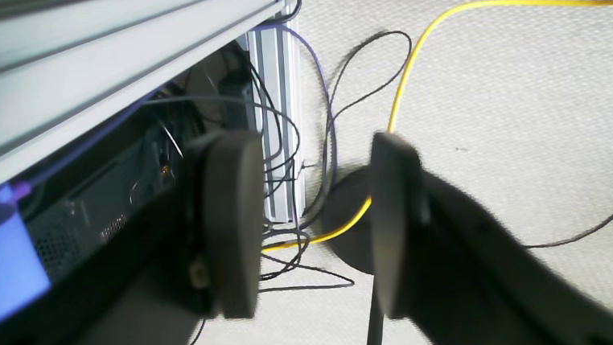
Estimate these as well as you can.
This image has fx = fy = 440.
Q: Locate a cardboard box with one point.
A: I can't see the cardboard box here.
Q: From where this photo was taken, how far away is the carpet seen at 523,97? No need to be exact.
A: The camera is 63 cm from the carpet seen at 523,97.
